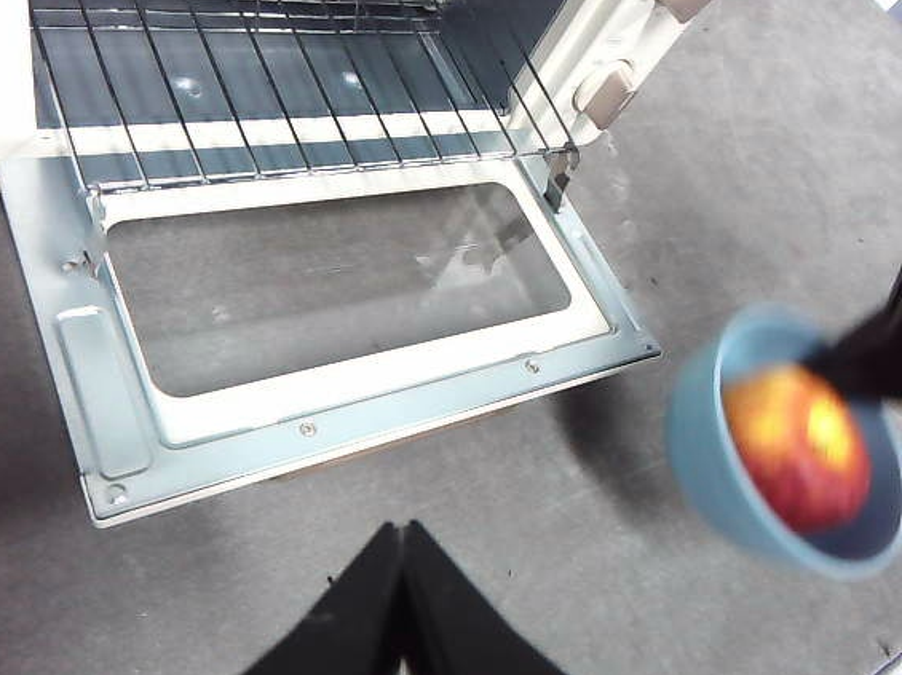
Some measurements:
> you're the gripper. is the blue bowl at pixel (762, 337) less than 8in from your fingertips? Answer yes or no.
no
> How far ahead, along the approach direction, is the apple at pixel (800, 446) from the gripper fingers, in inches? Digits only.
8
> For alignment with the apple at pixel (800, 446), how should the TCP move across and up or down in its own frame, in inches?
right 7, down 3
